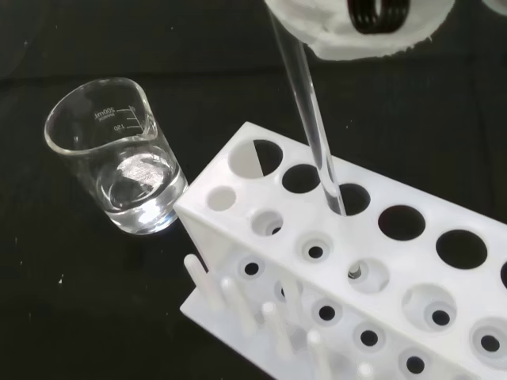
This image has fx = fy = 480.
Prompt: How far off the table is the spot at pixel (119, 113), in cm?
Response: 6.9 cm

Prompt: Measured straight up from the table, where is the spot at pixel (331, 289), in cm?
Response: 8.7 cm

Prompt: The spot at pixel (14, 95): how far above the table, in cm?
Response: 0.0 cm

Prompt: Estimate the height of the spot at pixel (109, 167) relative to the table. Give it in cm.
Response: 7.6 cm

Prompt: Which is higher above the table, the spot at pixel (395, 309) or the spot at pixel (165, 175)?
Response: the spot at pixel (395, 309)

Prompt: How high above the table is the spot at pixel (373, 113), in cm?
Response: 0.0 cm

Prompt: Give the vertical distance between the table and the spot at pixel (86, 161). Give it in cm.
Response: 9.0 cm

